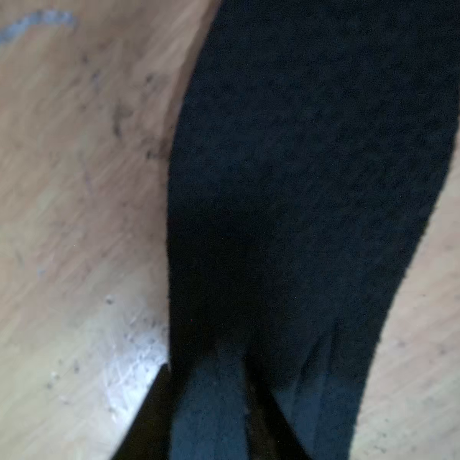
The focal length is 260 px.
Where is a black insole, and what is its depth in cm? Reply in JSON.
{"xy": [317, 127], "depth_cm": 7.7}
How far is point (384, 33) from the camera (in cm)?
7.1
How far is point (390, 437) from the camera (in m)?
0.102
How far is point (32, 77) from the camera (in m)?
0.077
